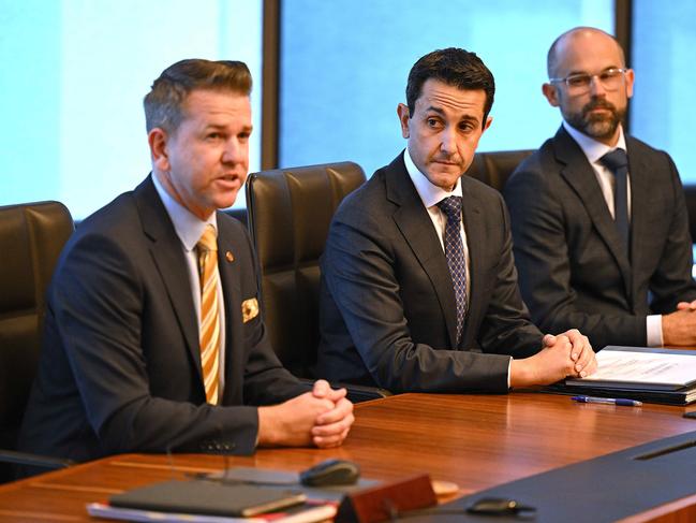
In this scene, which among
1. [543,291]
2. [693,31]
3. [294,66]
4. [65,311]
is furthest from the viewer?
[693,31]

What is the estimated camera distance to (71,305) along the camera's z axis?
3.81 meters

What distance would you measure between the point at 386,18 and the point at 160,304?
5.02 meters

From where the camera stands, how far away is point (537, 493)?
3.38 meters

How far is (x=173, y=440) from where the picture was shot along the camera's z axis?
371 cm

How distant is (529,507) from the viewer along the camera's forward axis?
3.18 m

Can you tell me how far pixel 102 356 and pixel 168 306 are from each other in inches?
9.2

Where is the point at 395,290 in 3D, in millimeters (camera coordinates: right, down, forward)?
(120, 74, 5077)

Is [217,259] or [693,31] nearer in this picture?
[217,259]

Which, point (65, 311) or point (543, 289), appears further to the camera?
point (543, 289)

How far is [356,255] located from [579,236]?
149 cm

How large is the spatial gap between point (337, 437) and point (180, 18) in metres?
3.95

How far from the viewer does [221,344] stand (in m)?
4.18

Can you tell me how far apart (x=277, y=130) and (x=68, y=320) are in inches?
183

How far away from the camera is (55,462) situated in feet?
12.4

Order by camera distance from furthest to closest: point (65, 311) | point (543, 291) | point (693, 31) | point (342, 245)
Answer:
1. point (693, 31)
2. point (543, 291)
3. point (342, 245)
4. point (65, 311)

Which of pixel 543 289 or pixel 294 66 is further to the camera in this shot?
pixel 294 66

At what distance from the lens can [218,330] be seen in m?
4.14

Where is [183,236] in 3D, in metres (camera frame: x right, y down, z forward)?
(-0.33, -0.05, 4.07)

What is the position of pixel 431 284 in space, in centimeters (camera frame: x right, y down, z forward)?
(22, 6, 517)

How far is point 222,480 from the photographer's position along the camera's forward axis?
10.7ft

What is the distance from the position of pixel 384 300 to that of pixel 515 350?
1.97 ft

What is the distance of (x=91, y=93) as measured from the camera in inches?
274
